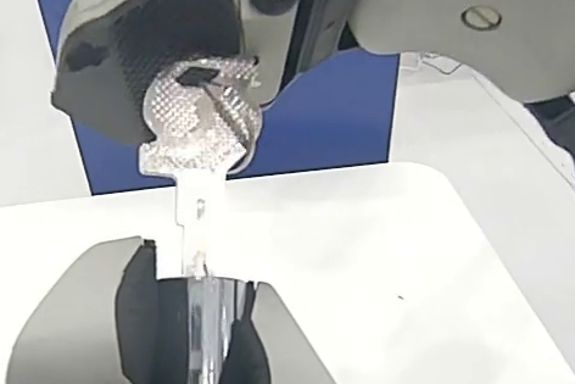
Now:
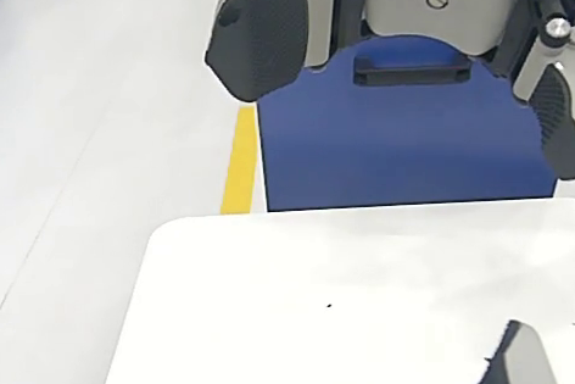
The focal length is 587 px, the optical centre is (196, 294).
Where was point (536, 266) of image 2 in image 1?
[364, 236]
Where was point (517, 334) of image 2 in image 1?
moved
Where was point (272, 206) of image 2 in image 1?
[95, 191]
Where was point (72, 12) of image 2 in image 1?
out of view
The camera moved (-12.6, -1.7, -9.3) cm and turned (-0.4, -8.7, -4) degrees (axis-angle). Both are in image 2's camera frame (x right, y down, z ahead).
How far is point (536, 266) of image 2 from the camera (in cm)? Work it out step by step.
In image 1: (364, 236)
Lens distortion: too large to triangulate
Estimated depth: about 66.5 cm
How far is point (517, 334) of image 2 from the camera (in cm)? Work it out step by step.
In image 1: it moved, so can't triangulate
Estimated depth: about 11.4 cm
